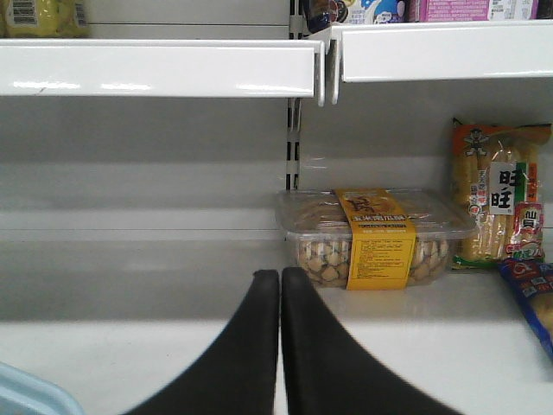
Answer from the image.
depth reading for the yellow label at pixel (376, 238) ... 0.503 meters.
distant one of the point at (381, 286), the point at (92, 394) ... The point at (381, 286).
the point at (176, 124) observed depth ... 0.618 meters.
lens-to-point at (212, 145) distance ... 0.630 meters.
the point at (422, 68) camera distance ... 0.237 meters.
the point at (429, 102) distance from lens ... 0.610 meters.
